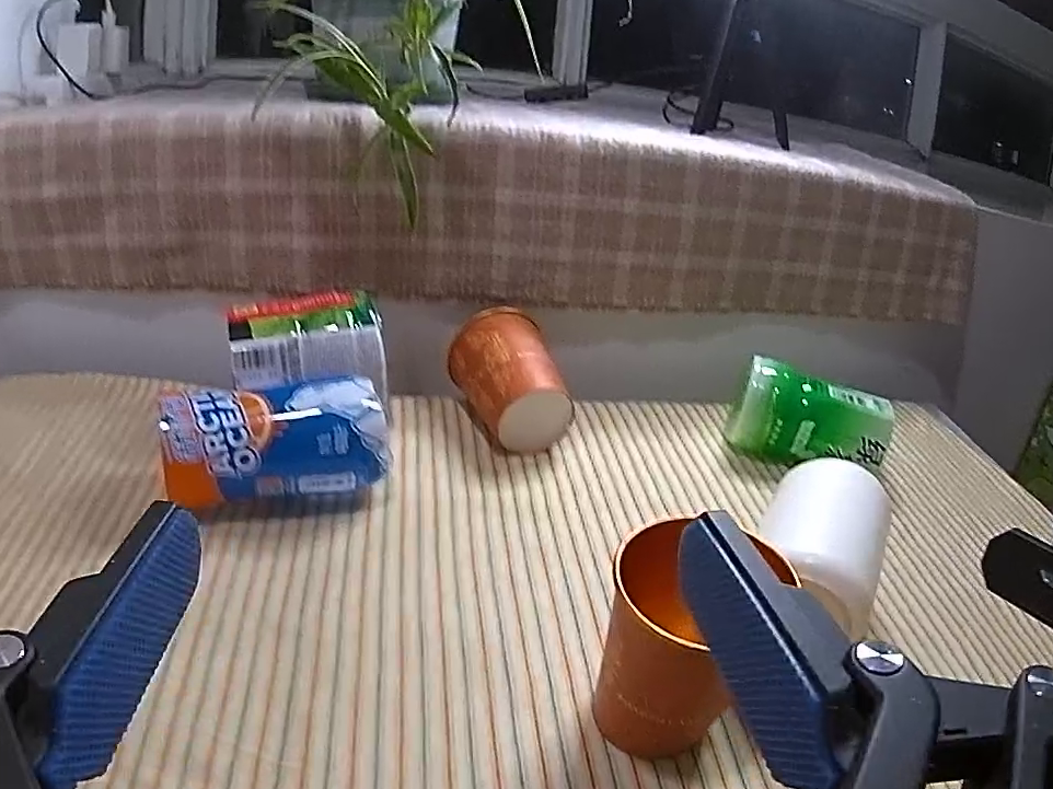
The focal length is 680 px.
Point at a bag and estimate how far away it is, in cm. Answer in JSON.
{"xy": [311, 341], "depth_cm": 40.2}
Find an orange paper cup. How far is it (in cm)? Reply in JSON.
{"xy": [510, 378], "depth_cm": 41.6}
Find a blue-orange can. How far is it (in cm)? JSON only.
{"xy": [273, 445], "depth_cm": 33.6}
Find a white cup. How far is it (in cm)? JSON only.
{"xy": [830, 522], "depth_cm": 26.3}
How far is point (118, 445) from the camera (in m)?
0.40
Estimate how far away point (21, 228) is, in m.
0.45
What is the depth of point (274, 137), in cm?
44.5
